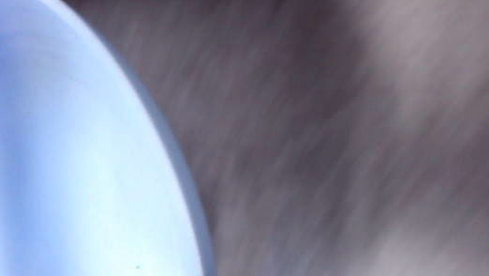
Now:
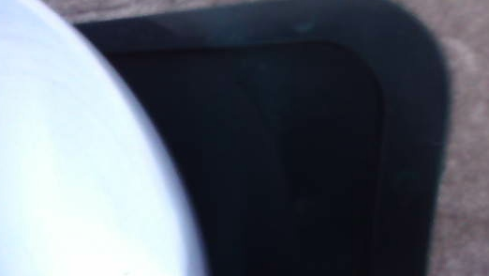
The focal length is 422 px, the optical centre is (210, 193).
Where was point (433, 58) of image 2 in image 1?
out of view
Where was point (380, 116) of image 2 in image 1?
out of view
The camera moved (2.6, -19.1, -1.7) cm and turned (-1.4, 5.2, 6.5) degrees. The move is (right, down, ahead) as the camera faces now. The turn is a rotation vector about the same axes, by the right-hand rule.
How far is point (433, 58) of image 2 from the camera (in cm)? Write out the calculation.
In image 1: out of view, so can't triangulate
Depth ≈ 8.7 cm
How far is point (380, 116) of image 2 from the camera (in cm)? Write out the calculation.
In image 1: out of view, so can't triangulate
Depth ≈ 9.3 cm
